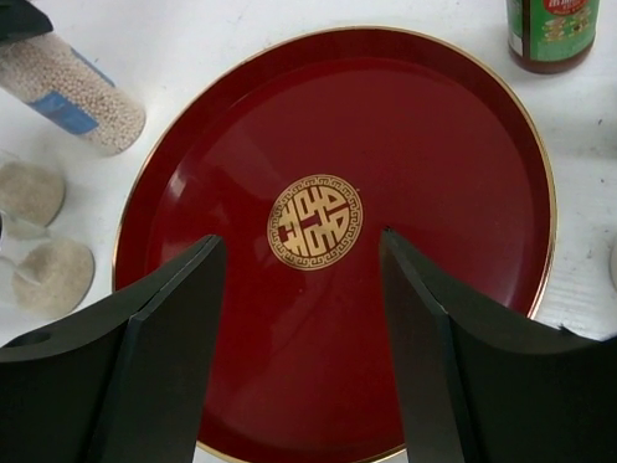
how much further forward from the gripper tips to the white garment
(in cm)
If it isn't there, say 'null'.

null

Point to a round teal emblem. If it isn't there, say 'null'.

null

